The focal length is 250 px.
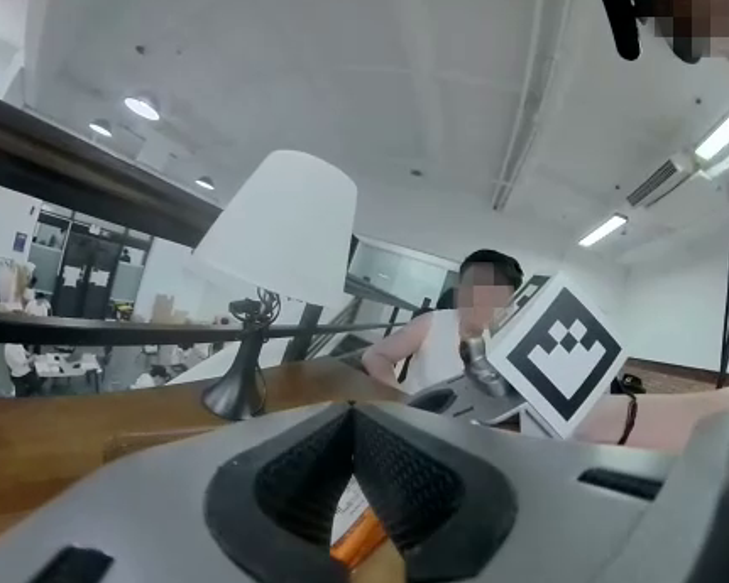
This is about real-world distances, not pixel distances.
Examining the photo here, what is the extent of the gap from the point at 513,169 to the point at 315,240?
3.933 meters

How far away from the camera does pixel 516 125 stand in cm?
234.5

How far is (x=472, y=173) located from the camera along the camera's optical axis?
12.005ft

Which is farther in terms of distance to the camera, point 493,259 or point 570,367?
point 493,259

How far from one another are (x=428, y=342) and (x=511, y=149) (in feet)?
10.581

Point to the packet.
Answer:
(352, 521)

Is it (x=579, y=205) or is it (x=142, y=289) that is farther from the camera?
(x=142, y=289)

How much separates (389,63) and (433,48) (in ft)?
1.714

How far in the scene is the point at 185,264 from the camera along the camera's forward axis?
5641 mm

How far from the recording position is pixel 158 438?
0.717 feet

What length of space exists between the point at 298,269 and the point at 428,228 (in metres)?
4.842

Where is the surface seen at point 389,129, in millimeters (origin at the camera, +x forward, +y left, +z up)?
(3237, -376, 2302)

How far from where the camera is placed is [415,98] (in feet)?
8.498

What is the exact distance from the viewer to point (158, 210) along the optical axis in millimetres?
267

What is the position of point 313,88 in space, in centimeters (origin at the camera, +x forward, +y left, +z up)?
(275.8, 64.9, 266.2)

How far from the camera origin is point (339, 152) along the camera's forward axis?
4080 millimetres

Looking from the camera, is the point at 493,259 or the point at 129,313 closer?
the point at 493,259

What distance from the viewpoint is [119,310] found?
16.125ft
